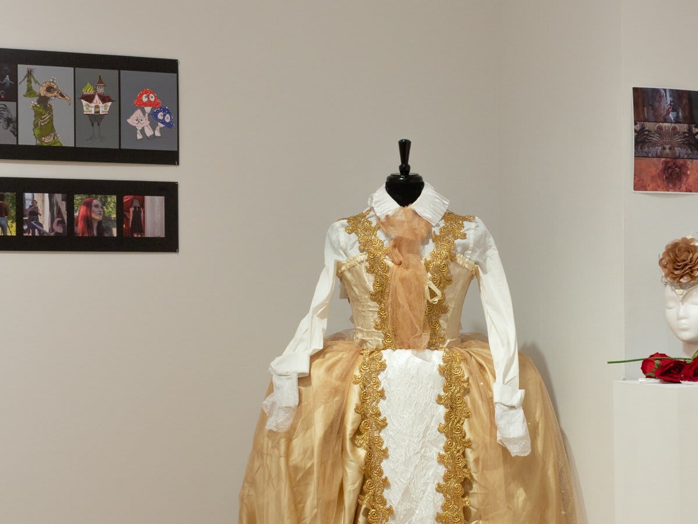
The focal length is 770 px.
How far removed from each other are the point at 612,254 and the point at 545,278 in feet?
1.49

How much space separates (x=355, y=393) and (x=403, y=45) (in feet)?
4.98

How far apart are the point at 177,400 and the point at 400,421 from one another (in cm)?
108

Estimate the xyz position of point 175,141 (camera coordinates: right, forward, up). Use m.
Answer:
(-0.65, 2.87, 0.45)

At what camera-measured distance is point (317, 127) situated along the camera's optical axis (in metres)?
2.99

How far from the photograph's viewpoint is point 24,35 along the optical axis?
2.79m

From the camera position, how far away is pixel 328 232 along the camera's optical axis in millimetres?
2402

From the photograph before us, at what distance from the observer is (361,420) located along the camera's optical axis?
218 centimetres

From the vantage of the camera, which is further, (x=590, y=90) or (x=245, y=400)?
(x=245, y=400)

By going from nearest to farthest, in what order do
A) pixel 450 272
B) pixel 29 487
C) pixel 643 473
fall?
pixel 643 473
pixel 450 272
pixel 29 487

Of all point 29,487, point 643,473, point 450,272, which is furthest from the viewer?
point 29,487

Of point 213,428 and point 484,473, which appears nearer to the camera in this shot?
point 484,473

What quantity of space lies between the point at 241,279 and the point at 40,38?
1129 millimetres

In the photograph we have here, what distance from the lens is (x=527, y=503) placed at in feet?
7.24

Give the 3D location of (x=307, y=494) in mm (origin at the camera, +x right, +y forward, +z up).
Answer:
(-114, 2145, -647)

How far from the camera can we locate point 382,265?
2295 mm

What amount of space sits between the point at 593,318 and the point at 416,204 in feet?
2.19

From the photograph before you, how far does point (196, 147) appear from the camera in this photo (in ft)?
9.48

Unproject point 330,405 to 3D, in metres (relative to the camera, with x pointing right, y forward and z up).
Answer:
(-0.05, 2.18, -0.41)

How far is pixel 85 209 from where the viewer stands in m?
2.81

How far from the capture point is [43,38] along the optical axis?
2802mm

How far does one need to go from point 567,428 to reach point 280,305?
114 centimetres

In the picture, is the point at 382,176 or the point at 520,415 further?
the point at 382,176
